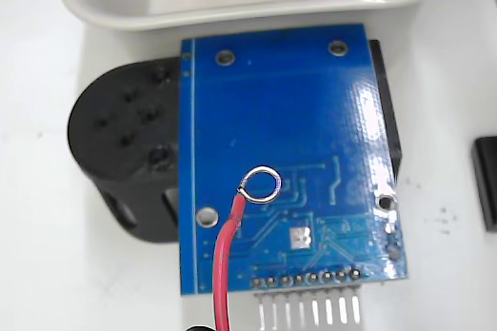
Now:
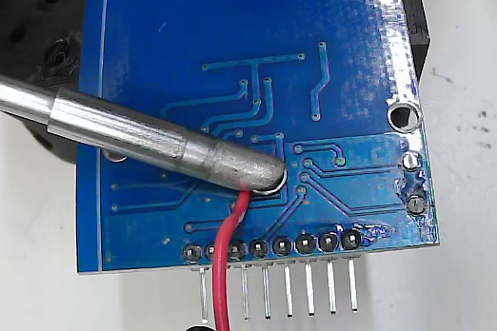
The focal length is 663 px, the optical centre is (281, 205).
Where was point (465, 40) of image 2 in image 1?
[431, 157]
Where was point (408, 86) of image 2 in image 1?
[389, 183]
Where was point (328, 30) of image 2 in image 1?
[338, 149]
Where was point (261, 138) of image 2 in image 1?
[299, 215]
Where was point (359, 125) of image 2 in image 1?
[358, 207]
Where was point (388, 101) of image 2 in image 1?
[376, 193]
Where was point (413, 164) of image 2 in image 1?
[392, 230]
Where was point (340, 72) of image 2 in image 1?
[346, 175]
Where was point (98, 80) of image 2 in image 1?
[192, 175]
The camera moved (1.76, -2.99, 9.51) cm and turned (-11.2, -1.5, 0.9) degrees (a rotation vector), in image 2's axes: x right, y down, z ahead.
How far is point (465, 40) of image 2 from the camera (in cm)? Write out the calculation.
Same point in image 1: (431, 157)
Lens distortion: too large to triangulate
Depth by eye ≈ 23.9 cm
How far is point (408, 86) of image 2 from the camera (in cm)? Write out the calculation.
Same point in image 1: (389, 183)
Lens distortion: too large to triangulate
Depth by eye ≈ 15.4 cm
